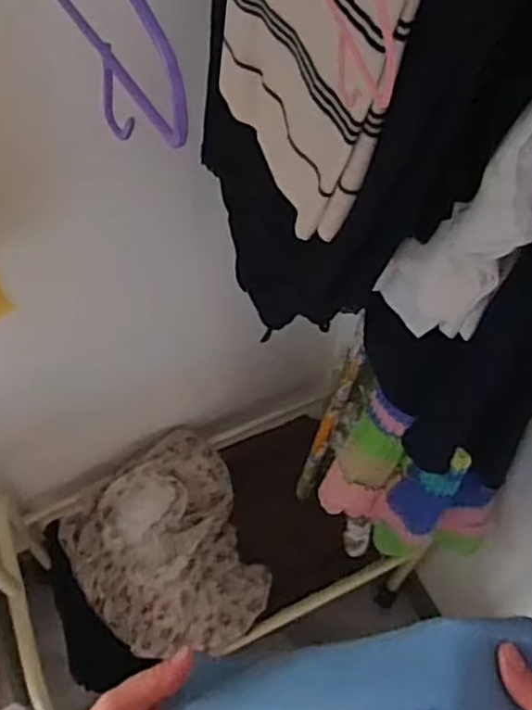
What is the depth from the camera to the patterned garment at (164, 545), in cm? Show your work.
Edges: (132, 458), (228, 652)
Real size parallel to the image plane ≈ 36.5 cm
Size in pixels = √((228 - 132)² + (652 - 458)²) = 216 px
Focal length ≈ 680 px
Distance = focal length · real size / size in pixels = 680 · 36.5 / 216 = 114.9 cm
